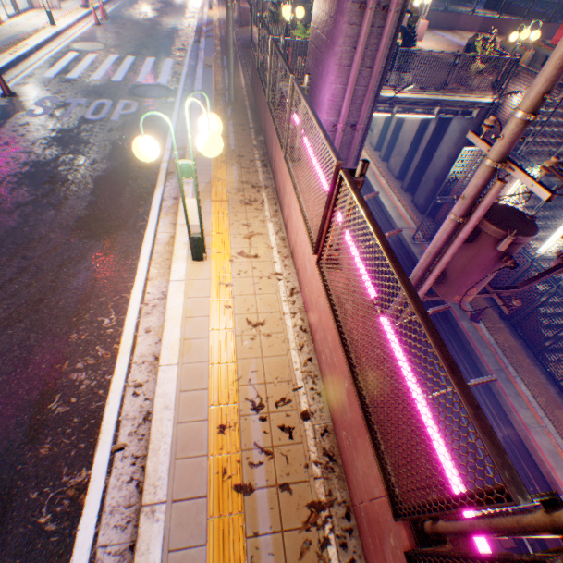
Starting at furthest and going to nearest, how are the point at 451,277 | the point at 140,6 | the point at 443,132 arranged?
the point at 140,6 → the point at 443,132 → the point at 451,277

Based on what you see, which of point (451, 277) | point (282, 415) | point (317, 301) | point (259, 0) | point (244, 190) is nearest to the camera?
point (282, 415)

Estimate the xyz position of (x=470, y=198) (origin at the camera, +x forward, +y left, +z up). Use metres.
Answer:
(3.97, -2.50, 1.10)

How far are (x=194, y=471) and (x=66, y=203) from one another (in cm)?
554

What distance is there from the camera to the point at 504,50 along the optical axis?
14.7 meters

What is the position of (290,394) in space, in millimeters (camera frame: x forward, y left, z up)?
(3546, -105, -1349)

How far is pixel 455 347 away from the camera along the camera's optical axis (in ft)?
40.2

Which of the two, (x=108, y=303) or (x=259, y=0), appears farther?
(x=259, y=0)

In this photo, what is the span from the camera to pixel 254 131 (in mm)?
8187

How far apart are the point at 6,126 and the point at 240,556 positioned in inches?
413

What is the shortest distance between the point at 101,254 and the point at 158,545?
13.6 feet

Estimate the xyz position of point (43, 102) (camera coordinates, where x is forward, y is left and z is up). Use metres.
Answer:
(8.63, 7.07, 5.32)

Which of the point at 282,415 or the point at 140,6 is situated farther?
the point at 140,6

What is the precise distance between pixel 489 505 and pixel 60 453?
149 inches

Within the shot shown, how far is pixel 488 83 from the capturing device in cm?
1223

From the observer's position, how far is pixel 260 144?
768 cm

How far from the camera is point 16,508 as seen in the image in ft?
9.07

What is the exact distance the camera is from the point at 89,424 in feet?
10.8

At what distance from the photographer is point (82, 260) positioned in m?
4.83

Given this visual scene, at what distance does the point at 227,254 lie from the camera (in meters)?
4.96

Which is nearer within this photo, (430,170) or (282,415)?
(282,415)

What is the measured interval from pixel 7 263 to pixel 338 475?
5.68m

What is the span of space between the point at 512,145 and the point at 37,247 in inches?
276
